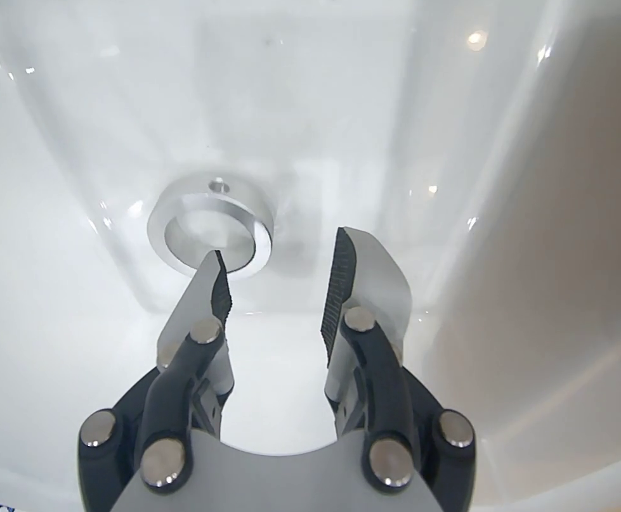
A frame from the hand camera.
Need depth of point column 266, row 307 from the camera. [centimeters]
18.3 centimeters or so.
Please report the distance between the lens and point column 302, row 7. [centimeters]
8.3 centimeters.
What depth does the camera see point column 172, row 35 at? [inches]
Depth: 3.4 inches.
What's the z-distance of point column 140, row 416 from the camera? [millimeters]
The depth is 73 millimeters.
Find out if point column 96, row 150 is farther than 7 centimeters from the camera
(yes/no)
yes
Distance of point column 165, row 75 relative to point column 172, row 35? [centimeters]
~1.3 centimeters
